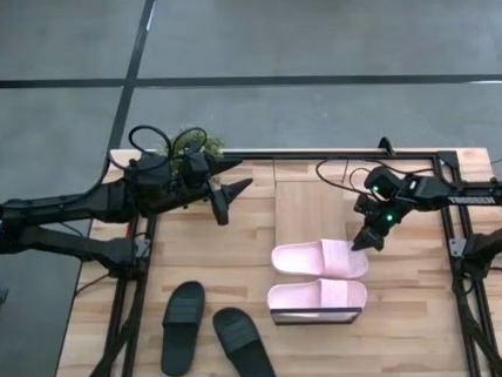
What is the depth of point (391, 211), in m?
0.90
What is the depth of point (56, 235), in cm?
79.9
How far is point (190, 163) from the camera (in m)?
0.67
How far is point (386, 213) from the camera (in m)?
0.91
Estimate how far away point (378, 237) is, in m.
0.87
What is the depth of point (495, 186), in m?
0.72
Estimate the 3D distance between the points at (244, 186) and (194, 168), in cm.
12.6
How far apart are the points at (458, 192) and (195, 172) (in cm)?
52.4
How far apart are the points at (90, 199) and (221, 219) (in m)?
0.24
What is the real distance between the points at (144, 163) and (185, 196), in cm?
10.5
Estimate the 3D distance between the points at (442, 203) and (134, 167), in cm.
62.1
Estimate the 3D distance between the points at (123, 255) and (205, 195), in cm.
32.7
